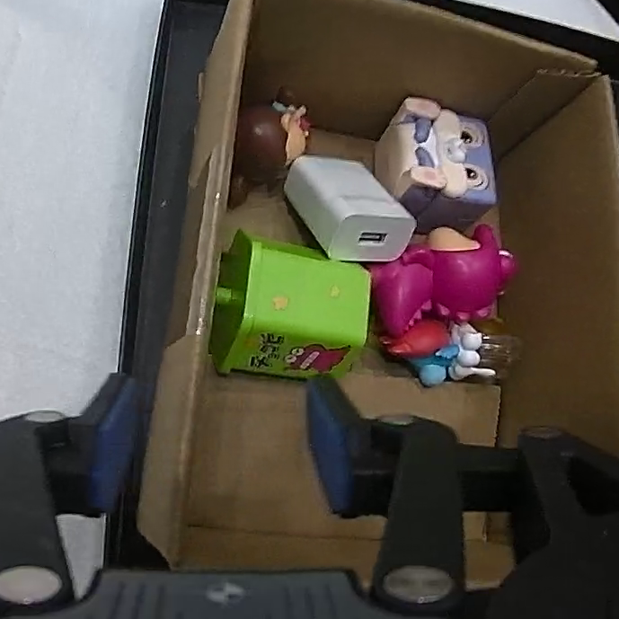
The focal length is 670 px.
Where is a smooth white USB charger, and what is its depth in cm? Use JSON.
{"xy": [352, 211], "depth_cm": 24.4}
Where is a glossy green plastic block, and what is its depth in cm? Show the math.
Location: (294, 314)
Edges: (284, 377), (300, 245)
Span in pixels = √((300 - 284)² + (377 - 245)²) = 133 px
True span ≈ 5.0 cm
Distance = focal length × true span / span in pixels = 670 × 5.0 / 133 = 25.2 cm
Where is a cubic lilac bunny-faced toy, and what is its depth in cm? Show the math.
Location: (446, 162)
Edges: (425, 98), (440, 227)
Span in pixels = √((440 - 425)² + (227 - 98)²) = 130 px
True span ≈ 5.6 cm
Distance = focal length × true span / span in pixels = 670 × 5.6 / 130 = 28.9 cm
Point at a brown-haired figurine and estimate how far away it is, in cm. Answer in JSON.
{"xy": [271, 144], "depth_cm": 26.3}
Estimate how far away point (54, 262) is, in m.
0.275
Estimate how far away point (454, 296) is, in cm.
25.8
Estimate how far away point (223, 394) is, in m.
0.259
